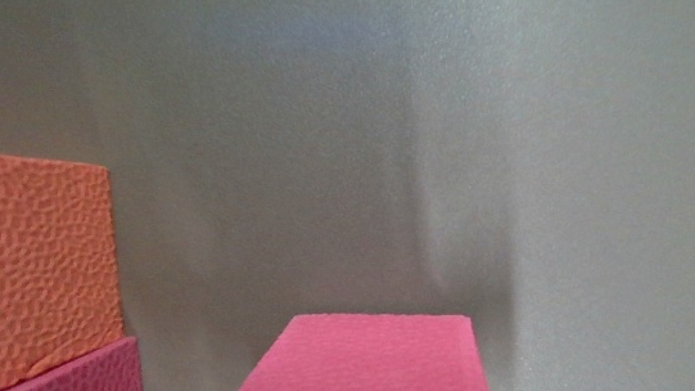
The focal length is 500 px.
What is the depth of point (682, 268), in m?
0.175
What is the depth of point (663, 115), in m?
0.170
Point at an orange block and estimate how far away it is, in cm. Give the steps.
Pixel: (55, 265)
Edges: (59, 162), (59, 364)
Size in pixels = 364 - 162 = 202 px
True size ≈ 6.0 cm
Depth = focal length * true size / size in pixels = 500 * 6.0 / 202 = 14.9 cm
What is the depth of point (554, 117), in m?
0.170
